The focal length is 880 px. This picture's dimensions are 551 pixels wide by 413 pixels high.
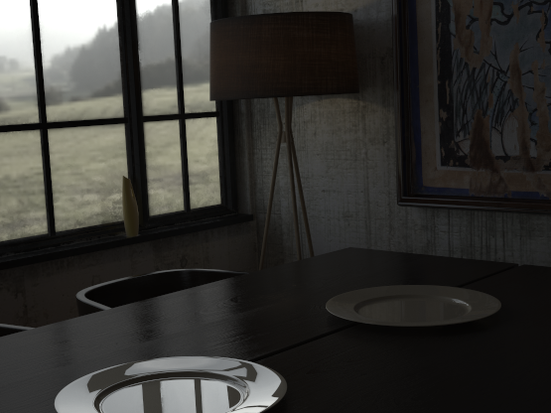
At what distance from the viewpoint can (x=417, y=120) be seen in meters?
4.35

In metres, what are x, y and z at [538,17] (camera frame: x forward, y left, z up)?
(3.88, -1.14, 0.82)

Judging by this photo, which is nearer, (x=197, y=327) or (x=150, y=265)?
(x=197, y=327)

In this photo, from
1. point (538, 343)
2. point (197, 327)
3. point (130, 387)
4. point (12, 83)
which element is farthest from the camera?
point (12, 83)

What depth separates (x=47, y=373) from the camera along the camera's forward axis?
7.34 feet

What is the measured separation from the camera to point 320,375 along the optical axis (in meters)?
2.14

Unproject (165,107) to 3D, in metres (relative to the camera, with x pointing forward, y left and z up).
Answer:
(4.81, 0.61, 0.54)

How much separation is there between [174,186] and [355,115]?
3.52ft

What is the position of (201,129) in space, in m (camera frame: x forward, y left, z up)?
(5.01, 0.43, 0.44)

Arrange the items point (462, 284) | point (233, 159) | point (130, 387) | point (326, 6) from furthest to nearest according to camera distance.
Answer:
point (233, 159), point (326, 6), point (462, 284), point (130, 387)

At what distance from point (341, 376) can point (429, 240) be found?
2.43 m

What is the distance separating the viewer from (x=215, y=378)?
7.01 feet

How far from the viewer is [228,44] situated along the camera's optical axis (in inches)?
164

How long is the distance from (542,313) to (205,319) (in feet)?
3.33

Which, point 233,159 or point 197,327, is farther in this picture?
point 233,159

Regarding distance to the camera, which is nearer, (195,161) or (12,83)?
(12,83)

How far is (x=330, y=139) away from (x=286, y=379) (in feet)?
9.19

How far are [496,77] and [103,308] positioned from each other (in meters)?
2.12

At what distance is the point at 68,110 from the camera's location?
433 centimetres

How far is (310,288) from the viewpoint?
10.2ft

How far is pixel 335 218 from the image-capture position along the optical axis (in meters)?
4.84

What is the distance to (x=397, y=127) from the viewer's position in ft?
14.3

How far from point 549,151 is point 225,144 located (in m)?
1.93
